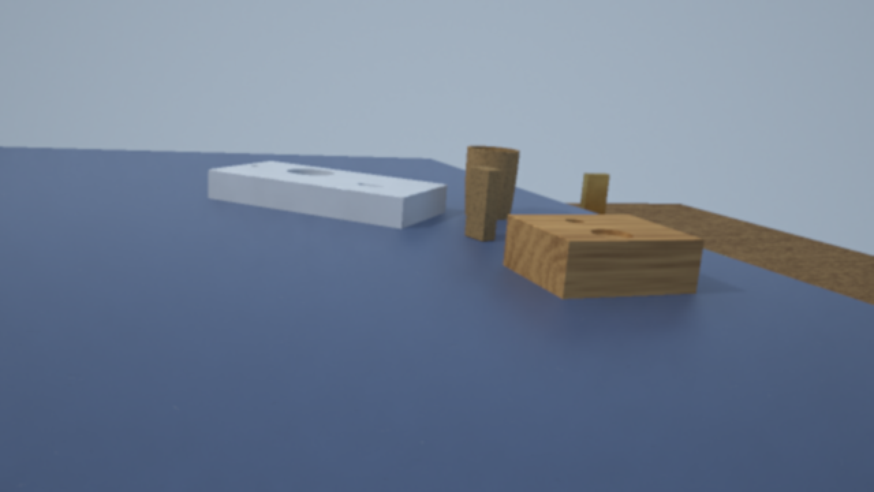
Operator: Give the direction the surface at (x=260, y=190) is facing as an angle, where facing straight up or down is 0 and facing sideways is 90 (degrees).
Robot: around 90 degrees
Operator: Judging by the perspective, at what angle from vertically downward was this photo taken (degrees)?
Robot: around 77 degrees
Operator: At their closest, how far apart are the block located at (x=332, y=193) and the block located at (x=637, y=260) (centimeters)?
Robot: around 13.6 centimeters
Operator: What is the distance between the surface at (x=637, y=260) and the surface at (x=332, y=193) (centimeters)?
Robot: around 30.5 centimeters
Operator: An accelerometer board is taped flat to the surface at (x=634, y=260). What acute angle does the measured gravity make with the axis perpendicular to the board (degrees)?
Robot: around 90 degrees
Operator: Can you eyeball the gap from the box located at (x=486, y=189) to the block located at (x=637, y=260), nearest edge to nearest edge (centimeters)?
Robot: around 7.6 centimeters
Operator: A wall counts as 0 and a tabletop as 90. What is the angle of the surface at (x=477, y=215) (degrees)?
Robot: around 0 degrees
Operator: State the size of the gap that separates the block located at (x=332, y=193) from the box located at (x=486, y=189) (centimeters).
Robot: around 5.7 centimeters
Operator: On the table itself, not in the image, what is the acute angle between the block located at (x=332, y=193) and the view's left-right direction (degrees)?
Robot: around 22 degrees
